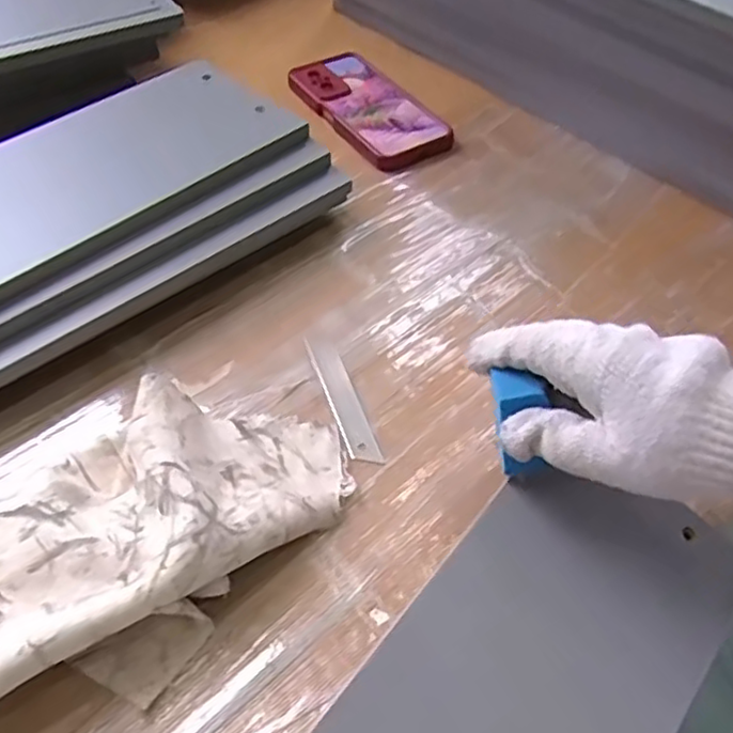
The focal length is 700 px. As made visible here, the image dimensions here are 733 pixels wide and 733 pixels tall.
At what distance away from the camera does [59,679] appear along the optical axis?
0.325 meters

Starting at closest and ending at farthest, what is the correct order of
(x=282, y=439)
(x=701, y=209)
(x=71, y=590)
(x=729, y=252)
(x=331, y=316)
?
(x=71, y=590)
(x=282, y=439)
(x=331, y=316)
(x=729, y=252)
(x=701, y=209)

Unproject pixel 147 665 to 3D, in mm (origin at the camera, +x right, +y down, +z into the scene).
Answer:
(-103, 141, 331)

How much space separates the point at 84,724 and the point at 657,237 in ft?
1.600

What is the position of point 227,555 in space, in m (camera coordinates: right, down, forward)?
(-0.066, 0.090, 0.332)

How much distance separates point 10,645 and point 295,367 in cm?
22.4

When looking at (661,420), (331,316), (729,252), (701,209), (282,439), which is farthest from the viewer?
(701,209)

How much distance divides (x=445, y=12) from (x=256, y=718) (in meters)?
0.624

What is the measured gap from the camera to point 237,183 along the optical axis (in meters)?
0.551

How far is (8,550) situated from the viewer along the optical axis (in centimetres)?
32.2

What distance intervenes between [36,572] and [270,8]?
2.293 feet

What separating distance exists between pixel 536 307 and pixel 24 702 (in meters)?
0.381

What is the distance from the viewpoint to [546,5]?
582 mm

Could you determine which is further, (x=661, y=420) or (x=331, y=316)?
(x=331, y=316)

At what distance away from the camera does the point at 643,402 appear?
11.38 inches

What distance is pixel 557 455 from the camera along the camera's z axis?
31.6 cm

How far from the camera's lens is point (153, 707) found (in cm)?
32.1

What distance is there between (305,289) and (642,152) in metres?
0.335

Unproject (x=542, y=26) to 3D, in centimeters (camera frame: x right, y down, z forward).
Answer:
(15.1, -29.2, 59.9)

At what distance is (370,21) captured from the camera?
30.03 inches

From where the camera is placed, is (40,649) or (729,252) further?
(729,252)

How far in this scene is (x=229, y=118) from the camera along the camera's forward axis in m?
0.546

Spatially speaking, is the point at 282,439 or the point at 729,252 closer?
the point at 282,439
